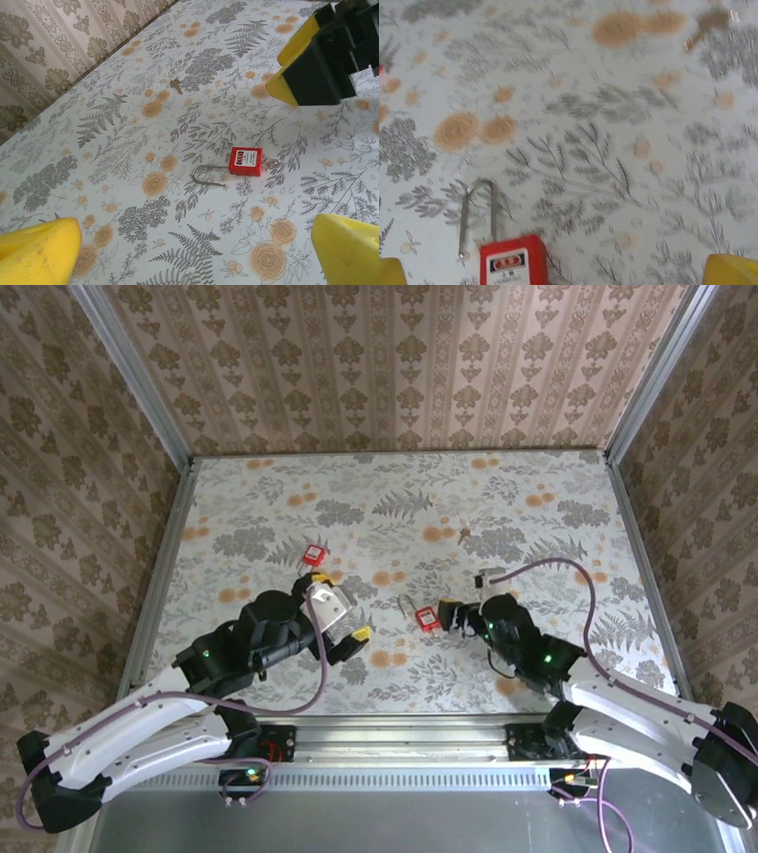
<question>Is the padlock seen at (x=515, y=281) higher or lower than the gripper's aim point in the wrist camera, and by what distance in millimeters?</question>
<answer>down: 86mm</answer>
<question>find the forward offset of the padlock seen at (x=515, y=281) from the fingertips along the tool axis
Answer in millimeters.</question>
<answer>78mm</answer>
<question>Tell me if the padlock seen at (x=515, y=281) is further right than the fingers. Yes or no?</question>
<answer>no</answer>
